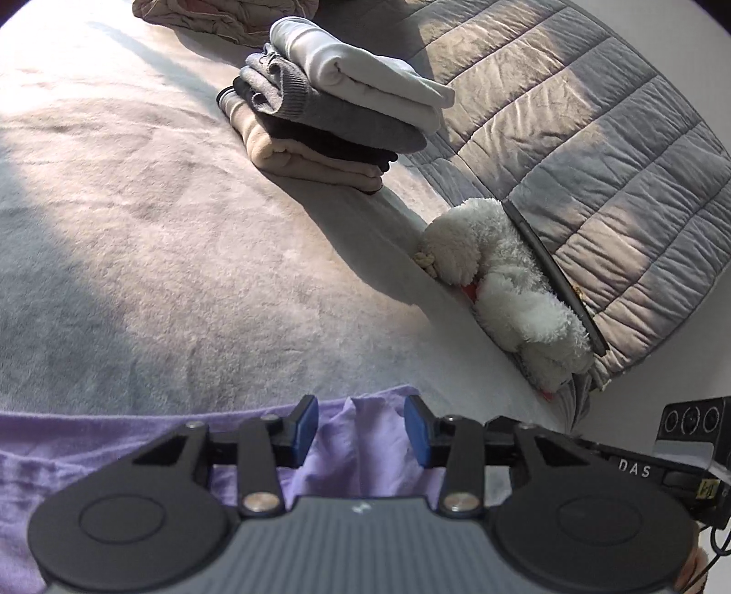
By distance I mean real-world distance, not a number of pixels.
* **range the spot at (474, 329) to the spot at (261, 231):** 25.5 centimetres
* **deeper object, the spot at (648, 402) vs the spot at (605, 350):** the spot at (648, 402)
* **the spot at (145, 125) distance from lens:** 23.6 centimetres
